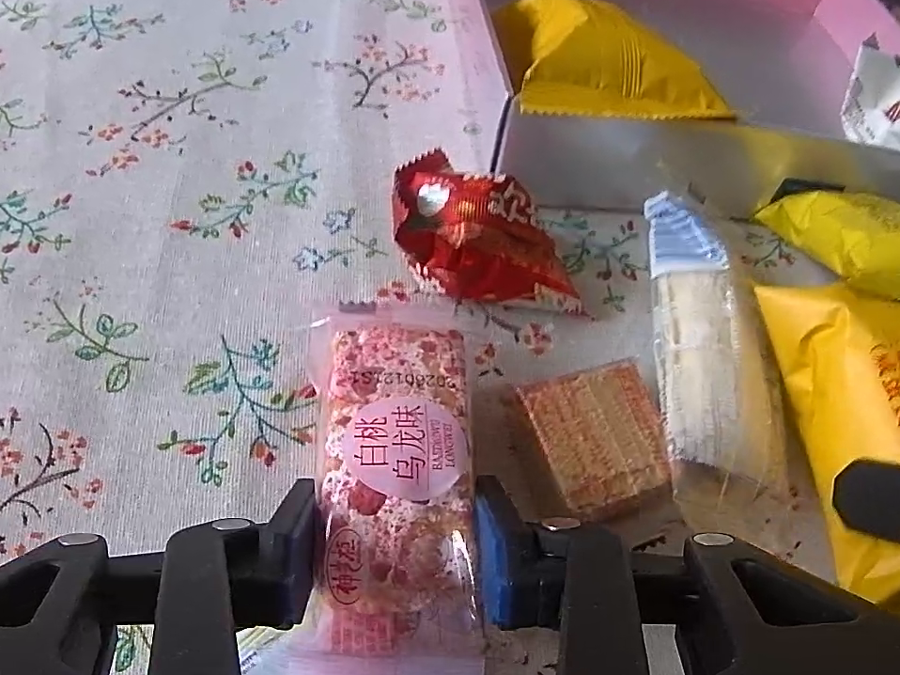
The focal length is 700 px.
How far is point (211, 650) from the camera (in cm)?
6.9
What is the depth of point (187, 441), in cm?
18.1
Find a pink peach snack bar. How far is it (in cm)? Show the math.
Location: (396, 476)
Opposite edges: (319, 488), (472, 488)
Size in the image = 472 − 319 = 153 px
True size ≈ 3.1 cm
Distance from the camera = focal length × true size ÷ size in the image = 700 × 3.1 ÷ 153 = 14.2 cm
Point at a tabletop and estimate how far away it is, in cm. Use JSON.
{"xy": [72, 241], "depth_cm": 21.6}
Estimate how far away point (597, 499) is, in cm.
16.2
